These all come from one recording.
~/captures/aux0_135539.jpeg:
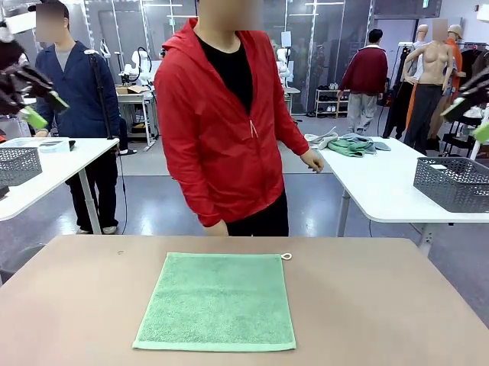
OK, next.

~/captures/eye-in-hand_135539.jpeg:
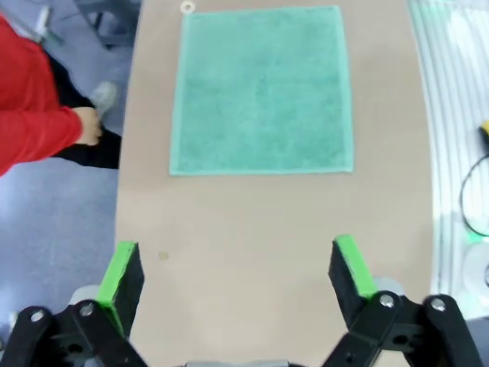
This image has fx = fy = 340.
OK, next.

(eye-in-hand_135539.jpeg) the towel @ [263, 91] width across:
33.9 cm
